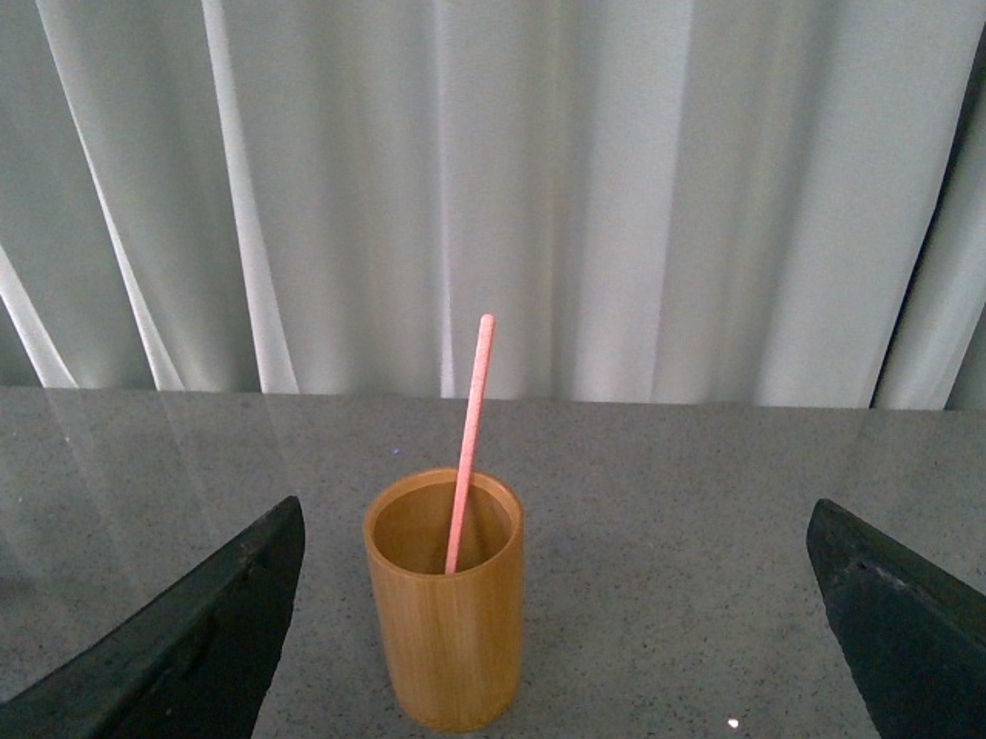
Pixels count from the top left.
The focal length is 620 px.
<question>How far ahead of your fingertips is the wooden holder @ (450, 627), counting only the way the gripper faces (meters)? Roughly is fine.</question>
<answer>Approx. 0.12 meters.</answer>
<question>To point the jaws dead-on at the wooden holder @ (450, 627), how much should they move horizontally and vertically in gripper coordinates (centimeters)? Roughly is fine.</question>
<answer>Move 3 centimeters left and 18 centimeters down.</answer>
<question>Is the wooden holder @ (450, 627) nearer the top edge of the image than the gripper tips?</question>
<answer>No.</answer>
